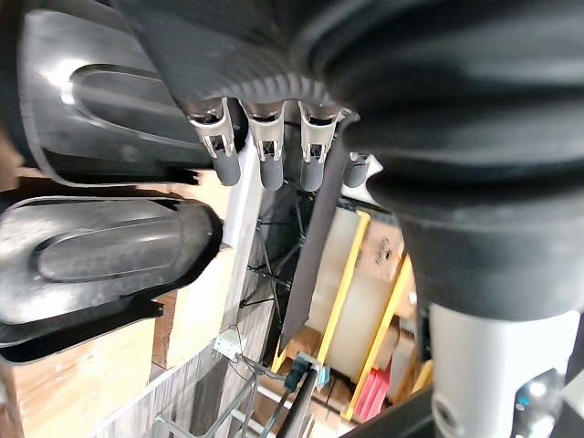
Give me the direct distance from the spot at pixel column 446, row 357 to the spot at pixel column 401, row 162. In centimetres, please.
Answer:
roughly 4.7 centimetres
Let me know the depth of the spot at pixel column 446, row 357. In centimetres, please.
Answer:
roughly 6.6 centimetres
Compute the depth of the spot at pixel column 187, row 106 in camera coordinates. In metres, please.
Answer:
roughly 0.101 metres
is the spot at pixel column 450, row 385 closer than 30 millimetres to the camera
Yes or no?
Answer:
no
